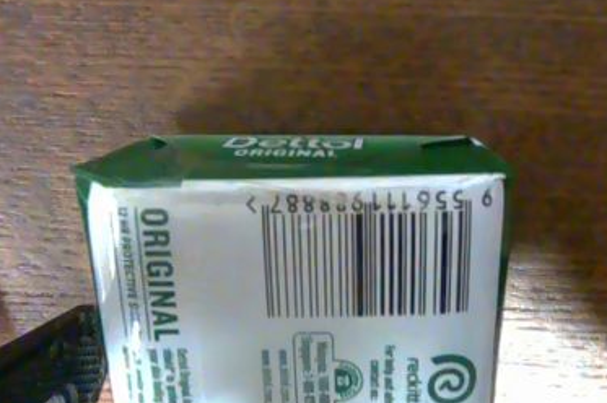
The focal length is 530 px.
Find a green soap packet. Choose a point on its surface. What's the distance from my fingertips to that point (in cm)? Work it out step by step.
Where the fingertips would meet: at (357, 335), depth ≈ 9.5 cm
Green soap packet: at (306, 273), depth ≈ 6.6 cm
Ahead = object depth - fingertip depth = 6.6 - 9.5 = -2.9 cm
Right of the fingertips ≈ -0.6 cm
Down from the fingertips ≈ -1.8 cm
Distance = √(ahead² + right² + down²) = √((-2.9)² + (-0.6)² + (-1.8)²) = 3.5 cm
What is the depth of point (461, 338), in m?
0.07
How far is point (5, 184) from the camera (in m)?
0.09
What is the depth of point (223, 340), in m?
0.07
